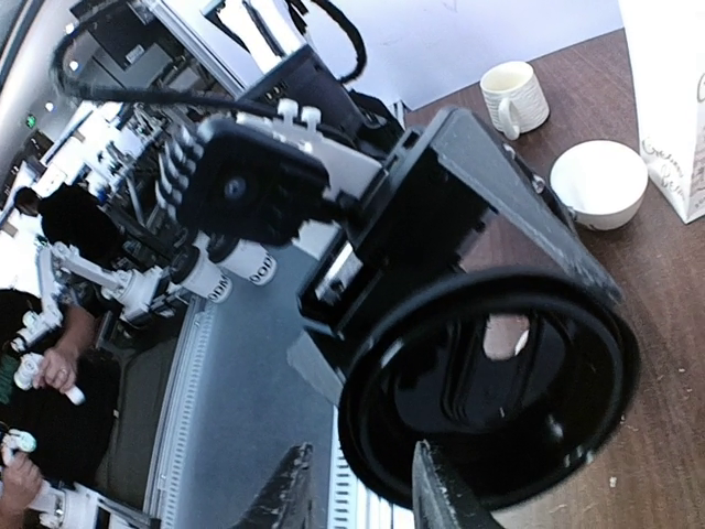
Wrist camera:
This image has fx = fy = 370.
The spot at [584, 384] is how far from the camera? 100 millimeters
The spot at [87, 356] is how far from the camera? 793 millimeters
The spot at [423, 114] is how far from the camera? 737 millimeters
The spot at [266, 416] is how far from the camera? 513 millimeters
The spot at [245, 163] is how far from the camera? 108 millimeters
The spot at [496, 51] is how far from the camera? 672 millimeters
